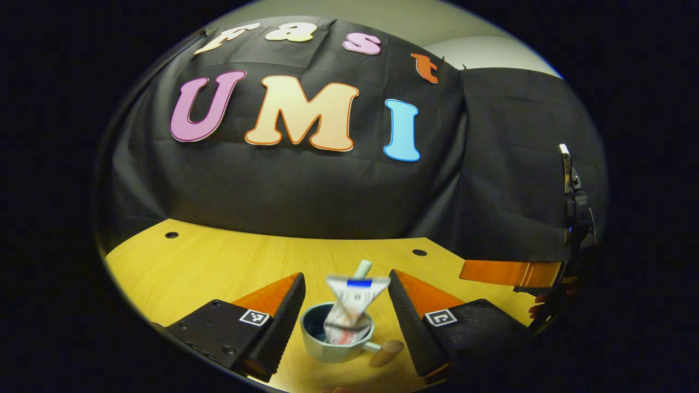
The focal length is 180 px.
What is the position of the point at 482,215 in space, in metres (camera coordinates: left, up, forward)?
(-0.647, -0.084, 0.671)

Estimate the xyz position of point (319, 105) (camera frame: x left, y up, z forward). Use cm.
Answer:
(10.8, 38.0, 52.3)

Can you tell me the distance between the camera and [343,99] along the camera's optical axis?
1.790 feet

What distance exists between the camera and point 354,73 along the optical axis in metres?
0.537

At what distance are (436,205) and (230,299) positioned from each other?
877mm

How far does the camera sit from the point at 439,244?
0.827 meters

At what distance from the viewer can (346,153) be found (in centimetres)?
58.7

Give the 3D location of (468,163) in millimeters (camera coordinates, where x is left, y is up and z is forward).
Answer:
(-641, 230, 771)

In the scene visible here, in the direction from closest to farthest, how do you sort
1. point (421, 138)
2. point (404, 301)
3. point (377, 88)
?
point (404, 301), point (377, 88), point (421, 138)

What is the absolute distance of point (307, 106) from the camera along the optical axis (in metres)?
0.511

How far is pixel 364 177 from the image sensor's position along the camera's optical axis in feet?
2.037

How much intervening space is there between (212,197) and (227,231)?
13.8cm

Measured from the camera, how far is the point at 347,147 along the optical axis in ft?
1.913

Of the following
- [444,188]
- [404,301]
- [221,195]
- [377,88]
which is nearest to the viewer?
[404,301]

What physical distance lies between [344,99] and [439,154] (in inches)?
20.12

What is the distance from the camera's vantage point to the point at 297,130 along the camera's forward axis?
51.7cm

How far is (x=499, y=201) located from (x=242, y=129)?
1.077 metres

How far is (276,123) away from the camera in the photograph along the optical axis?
0.487 m

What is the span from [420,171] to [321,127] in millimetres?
446

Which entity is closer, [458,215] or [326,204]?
[326,204]

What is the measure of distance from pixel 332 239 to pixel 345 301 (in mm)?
537

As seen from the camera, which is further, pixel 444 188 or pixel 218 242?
pixel 444 188

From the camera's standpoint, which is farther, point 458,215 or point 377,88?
point 458,215
